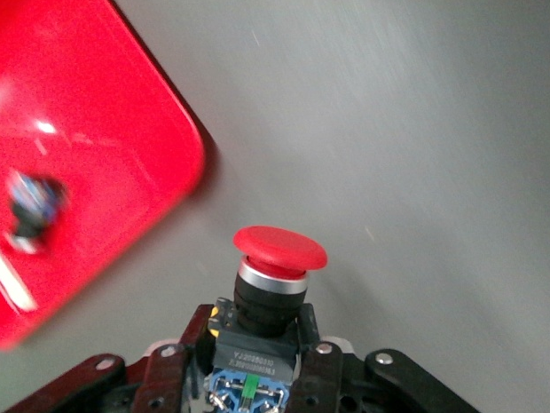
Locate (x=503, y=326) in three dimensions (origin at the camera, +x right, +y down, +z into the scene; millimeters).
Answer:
(152, 80, 225)

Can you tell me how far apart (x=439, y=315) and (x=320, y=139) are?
15.0 centimetres

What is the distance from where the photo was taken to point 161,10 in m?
0.279

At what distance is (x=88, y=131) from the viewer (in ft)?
1.035

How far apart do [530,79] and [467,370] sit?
0.639 ft

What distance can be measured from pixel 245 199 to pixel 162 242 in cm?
8.8

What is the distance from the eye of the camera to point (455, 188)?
0.226 metres

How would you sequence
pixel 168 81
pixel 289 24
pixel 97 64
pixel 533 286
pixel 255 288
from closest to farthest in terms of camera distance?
1. pixel 255 288
2. pixel 533 286
3. pixel 289 24
4. pixel 168 81
5. pixel 97 64

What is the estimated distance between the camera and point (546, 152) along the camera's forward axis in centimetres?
20.8

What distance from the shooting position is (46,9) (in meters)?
0.316

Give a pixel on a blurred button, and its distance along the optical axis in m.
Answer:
[31, 209], 0.310 m

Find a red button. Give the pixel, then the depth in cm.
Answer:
[277,275], 12.5 cm

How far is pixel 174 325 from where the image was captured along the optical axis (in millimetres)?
307

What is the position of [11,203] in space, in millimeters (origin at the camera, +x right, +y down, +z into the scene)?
(-240, -2, 313)

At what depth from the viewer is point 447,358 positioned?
0.238 meters

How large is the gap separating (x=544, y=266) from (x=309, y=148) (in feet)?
0.561

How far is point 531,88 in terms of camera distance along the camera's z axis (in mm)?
207

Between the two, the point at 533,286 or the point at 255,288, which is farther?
the point at 533,286

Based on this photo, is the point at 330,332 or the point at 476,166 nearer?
the point at 476,166
